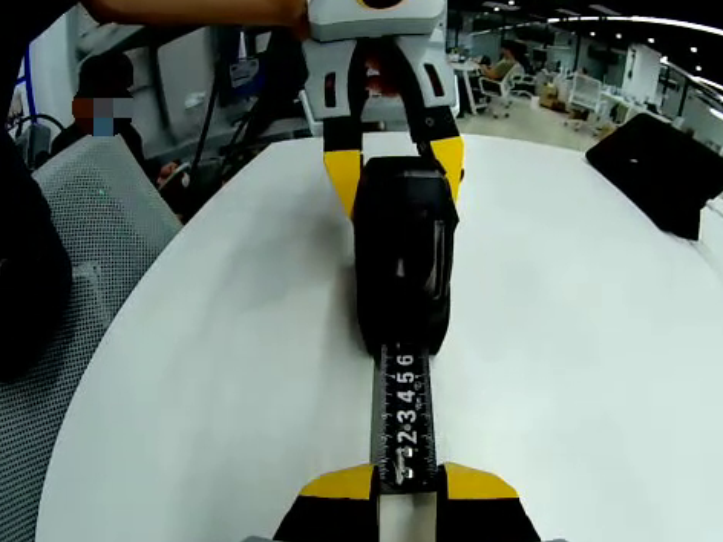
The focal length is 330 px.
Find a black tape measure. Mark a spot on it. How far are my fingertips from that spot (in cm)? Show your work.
Where the fingertips would meet: at (419, 452), depth ≈ 12.5 cm
Black tape measure: at (408, 444), depth ≈ 12.1 cm
Forward = object depth - fingertip depth = 12.1 - 12.5 = -0.4 cm
Right of the fingertips ≈ -0.5 cm
Down from the fingertips ≈ -0.6 cm
Straight-line distance = sqrt(forward^2 + right^2 + down^2) = sqrt((-0.4)^2 + (-0.5)^2 + (-0.6)^2) = 0.9 cm
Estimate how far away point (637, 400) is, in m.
0.15
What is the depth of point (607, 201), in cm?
32.8
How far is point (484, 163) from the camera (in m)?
0.38
